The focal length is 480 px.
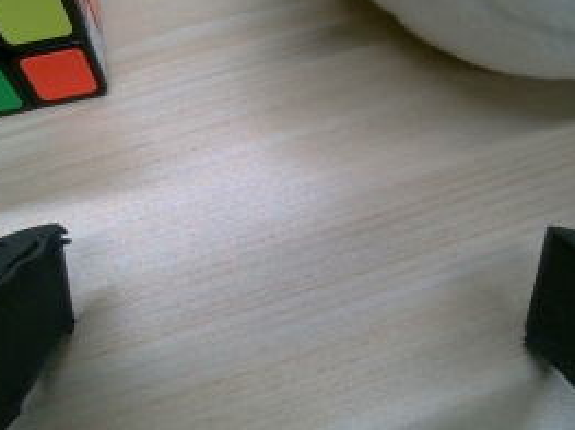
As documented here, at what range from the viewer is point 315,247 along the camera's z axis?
0.105 m

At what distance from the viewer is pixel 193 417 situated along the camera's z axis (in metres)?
0.088

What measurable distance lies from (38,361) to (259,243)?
4.9 cm

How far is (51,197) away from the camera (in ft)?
0.352

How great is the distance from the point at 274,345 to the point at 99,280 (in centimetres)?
4.0

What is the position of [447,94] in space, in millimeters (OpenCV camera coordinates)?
(41, -31, 127)

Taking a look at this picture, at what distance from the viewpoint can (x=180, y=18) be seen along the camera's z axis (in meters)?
0.136

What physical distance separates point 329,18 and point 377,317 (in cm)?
8.7

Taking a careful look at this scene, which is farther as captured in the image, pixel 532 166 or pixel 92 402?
pixel 532 166

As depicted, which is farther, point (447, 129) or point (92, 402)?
point (447, 129)

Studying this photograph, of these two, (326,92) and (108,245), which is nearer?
(108,245)

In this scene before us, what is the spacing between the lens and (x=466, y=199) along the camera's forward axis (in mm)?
113

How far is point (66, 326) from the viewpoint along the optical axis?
8.8 cm

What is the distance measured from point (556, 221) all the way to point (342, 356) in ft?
0.194

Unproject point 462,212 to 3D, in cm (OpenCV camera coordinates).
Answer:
(4.0, 0.0, 11.1)

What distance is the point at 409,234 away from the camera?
0.354ft

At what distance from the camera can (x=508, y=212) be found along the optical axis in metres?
0.112

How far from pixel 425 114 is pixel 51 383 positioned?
0.106m

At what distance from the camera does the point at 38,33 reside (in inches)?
3.94

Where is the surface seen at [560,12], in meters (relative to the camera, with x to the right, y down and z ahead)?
(0.046, -0.035, 0.084)

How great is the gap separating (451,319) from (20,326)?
0.080 meters
